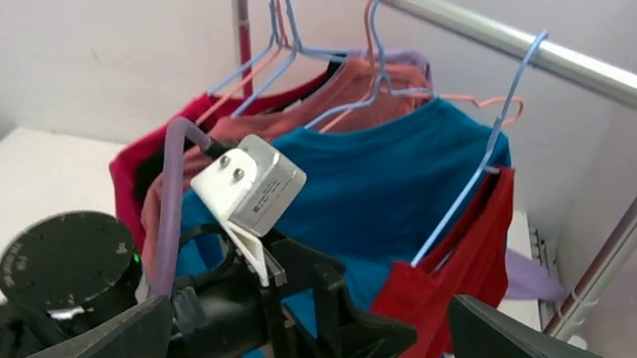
- How far apart are the fingertips and the rail seen at column 543, row 53? (in centimeters) Answer in JSON.
- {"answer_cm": 23.6}
- How far is the teal shirt seen at column 390, row 182 from the end of the gripper fingers? (in centimeters) Answer in JSON.
- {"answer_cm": 41.4}
